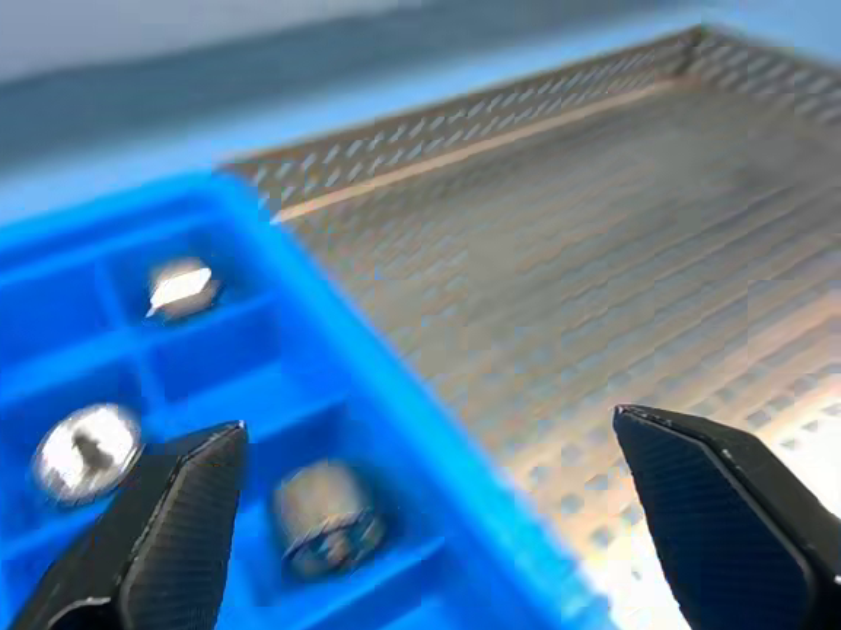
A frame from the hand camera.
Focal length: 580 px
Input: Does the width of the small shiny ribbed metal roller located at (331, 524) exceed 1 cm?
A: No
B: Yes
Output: B
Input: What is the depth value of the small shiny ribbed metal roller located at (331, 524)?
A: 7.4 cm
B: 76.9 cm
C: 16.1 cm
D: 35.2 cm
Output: C
